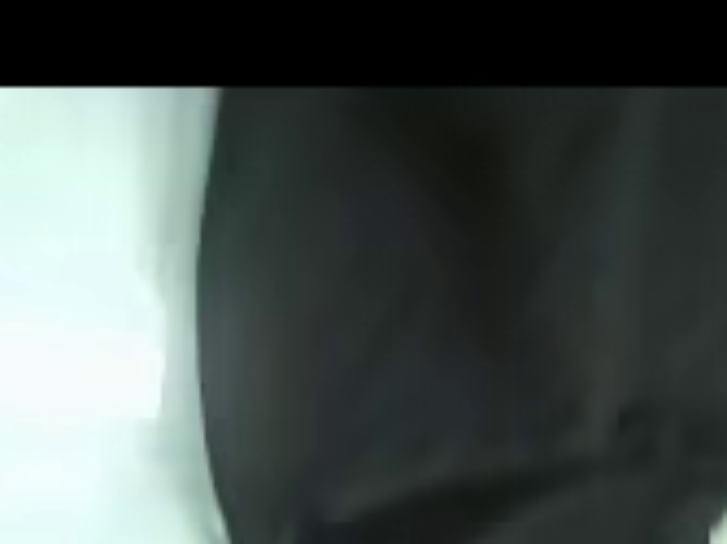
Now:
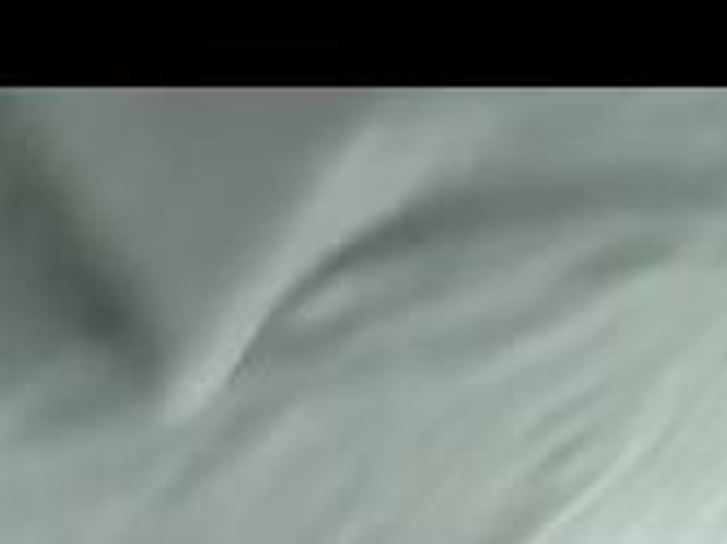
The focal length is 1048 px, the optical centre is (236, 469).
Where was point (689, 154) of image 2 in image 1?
out of view
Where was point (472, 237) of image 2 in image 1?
out of view
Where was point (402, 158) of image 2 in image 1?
out of view
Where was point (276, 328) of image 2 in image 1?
out of view
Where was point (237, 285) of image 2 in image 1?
out of view
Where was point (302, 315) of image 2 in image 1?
out of view
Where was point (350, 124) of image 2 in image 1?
out of view
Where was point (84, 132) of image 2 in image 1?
out of view
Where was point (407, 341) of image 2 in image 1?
out of view
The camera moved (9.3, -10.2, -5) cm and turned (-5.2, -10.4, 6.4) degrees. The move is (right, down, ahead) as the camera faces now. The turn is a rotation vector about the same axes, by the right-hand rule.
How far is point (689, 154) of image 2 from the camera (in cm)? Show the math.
In image 1: out of view, so can't triangulate
Estimated depth ≈ 25.5 cm
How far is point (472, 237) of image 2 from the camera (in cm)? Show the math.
In image 1: out of view, so can't triangulate
Estimated depth ≈ 23.9 cm
